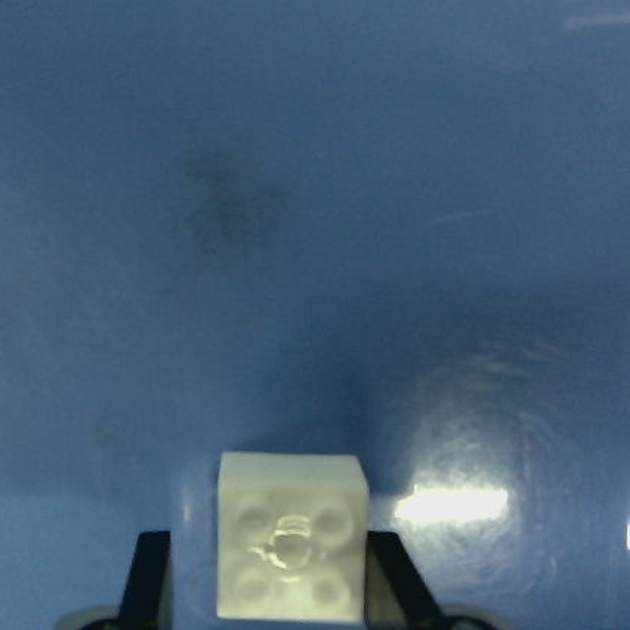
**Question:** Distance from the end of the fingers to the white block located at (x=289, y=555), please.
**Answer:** Close to 0.7 in.

